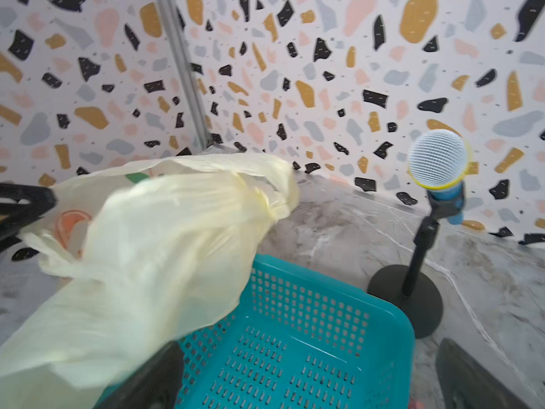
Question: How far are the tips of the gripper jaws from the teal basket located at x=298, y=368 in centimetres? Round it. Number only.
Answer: 29

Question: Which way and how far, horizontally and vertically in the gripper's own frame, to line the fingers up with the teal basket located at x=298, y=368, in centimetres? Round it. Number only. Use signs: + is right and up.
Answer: -1, -25

